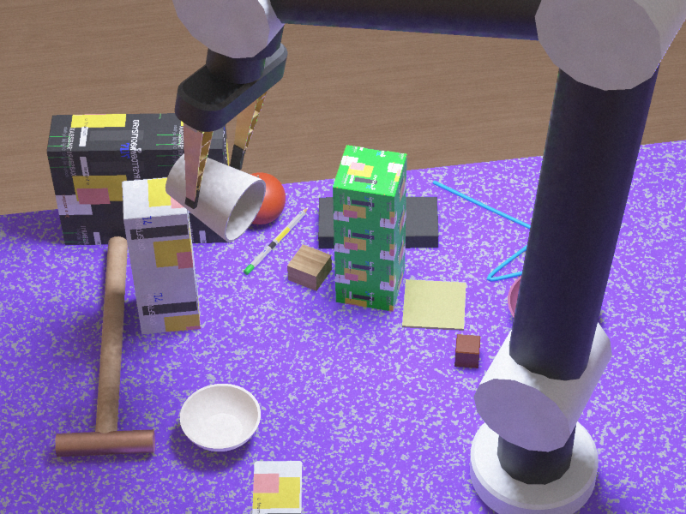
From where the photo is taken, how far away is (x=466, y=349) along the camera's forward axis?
201.8 cm

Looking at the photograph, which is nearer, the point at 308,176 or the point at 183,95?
the point at 183,95

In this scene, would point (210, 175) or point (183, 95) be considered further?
point (210, 175)

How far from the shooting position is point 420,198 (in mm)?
2191

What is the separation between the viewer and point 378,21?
5.052 feet

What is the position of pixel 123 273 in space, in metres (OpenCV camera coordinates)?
(-0.270, 0.021, 2.118)

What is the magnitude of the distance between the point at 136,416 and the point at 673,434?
0.618 m

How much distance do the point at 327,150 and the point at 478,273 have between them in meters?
1.172

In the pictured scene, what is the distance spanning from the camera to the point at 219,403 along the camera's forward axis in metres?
1.991

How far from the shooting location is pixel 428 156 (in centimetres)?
325.4

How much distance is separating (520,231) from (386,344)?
0.828 feet

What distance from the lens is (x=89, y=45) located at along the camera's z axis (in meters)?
3.482

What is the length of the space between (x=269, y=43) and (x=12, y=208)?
5.238 ft

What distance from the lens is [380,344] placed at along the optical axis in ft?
6.763

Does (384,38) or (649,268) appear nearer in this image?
(649,268)

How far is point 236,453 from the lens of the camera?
1958 millimetres

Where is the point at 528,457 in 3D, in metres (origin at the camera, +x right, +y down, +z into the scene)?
(0.199, 0.215, 1.845)
